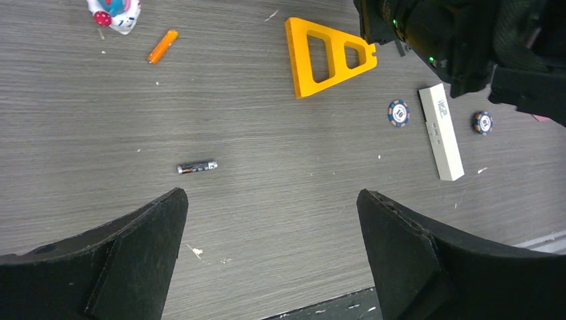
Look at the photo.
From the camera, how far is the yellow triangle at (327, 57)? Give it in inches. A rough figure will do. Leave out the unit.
15
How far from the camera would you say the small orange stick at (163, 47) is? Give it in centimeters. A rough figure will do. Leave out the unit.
30
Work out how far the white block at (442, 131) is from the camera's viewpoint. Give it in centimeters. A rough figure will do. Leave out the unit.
44
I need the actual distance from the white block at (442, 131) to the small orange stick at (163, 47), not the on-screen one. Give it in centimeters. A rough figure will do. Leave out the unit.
40
